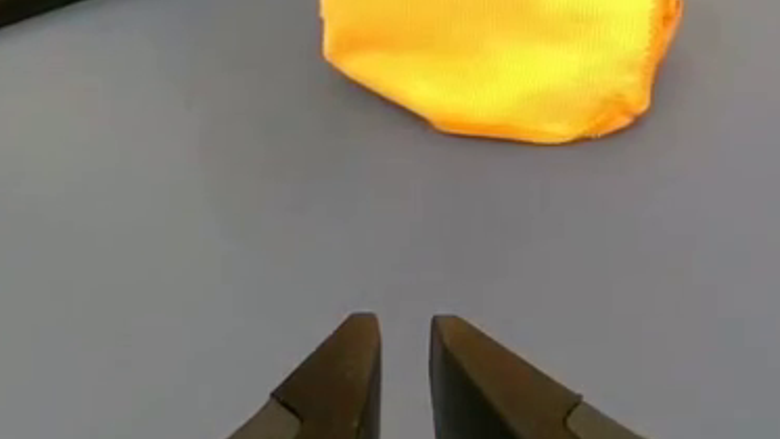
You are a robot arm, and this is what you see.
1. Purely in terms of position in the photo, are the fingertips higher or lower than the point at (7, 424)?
higher
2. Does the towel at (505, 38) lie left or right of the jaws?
right
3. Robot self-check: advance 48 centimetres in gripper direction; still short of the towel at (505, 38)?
nope
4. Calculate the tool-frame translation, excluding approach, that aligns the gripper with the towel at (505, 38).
right 6.8 centimetres / up 2.8 centimetres
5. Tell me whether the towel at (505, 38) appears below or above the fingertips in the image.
above
